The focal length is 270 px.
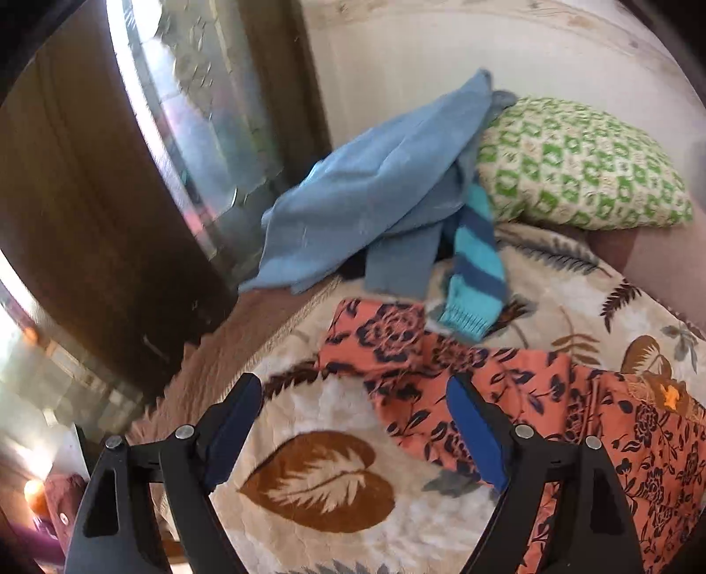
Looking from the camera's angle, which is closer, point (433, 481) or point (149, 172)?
point (433, 481)

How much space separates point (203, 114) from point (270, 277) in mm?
505

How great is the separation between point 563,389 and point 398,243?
273mm

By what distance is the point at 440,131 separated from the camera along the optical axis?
302mm

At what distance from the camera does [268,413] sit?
270mm

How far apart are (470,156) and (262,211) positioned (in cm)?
65.6

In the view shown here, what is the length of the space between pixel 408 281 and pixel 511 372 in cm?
17.7

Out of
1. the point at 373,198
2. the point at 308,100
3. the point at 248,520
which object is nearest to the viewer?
the point at 248,520

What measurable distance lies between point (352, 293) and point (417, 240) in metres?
0.115

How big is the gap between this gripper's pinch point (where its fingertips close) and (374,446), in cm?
15.3

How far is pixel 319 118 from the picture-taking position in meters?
0.781

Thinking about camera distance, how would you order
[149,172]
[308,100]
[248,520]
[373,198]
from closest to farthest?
[248,520]
[373,198]
[149,172]
[308,100]

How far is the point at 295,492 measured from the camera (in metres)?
0.212

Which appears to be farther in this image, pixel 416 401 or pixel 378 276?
pixel 378 276

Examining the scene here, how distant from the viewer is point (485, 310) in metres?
0.317

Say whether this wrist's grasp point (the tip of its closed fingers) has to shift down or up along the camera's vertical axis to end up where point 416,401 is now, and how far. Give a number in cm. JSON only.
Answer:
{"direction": "down", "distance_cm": 6.2}

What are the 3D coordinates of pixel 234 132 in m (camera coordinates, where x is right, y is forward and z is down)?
(-0.321, 0.580, -0.467)

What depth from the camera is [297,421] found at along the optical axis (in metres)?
0.263

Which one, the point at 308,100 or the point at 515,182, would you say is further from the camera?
the point at 308,100

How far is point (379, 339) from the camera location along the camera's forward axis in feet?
0.931

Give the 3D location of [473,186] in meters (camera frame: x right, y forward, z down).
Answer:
(0.169, 0.327, -0.164)

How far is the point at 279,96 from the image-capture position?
62.4 centimetres

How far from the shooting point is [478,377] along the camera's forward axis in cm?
25.1

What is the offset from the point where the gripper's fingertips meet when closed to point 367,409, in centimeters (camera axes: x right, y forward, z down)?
(1.7, 13.8, 7.5)

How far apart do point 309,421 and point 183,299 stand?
22.05 inches

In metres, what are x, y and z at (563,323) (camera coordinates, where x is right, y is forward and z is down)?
(0.286, 0.283, 0.026)

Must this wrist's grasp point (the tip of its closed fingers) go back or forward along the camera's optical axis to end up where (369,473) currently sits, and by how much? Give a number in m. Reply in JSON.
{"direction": "forward", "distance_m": 0.090}
